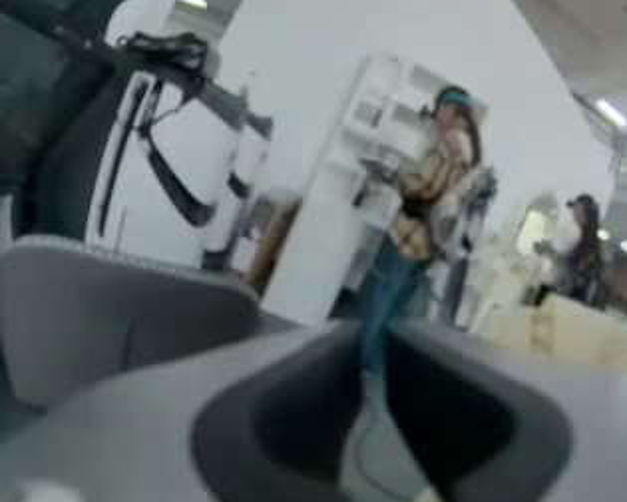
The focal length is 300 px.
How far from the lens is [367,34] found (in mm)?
1847

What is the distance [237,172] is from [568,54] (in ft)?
17.811

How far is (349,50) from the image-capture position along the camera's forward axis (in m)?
1.885

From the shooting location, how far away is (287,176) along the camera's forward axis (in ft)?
6.981

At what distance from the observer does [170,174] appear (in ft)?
3.091

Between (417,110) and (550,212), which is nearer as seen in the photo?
(417,110)

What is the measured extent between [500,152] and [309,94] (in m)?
1.643

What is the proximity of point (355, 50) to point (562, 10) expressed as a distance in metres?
4.246

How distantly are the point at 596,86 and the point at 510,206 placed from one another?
12.864ft

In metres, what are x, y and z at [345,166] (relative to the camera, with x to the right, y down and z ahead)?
(0.217, -0.593, 2.051)

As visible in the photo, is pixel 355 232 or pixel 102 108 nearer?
pixel 102 108

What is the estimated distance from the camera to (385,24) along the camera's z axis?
1.820 metres

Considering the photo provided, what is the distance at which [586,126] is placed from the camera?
198.0 centimetres

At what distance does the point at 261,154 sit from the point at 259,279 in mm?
788

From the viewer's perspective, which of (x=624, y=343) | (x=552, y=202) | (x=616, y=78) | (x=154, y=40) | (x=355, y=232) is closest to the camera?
(x=624, y=343)

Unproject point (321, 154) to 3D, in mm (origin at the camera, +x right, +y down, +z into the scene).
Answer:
(46, -688, 2082)

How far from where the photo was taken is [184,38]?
796mm

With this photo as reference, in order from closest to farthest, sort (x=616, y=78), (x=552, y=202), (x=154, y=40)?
(x=154, y=40) < (x=552, y=202) < (x=616, y=78)

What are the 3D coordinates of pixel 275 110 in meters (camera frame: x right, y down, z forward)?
(-0.301, -0.996, 2.018)

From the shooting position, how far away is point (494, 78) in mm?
1901

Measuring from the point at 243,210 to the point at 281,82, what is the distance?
989mm

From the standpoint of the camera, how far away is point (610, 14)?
2267 millimetres

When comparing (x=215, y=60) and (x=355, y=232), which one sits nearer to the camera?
(x=215, y=60)
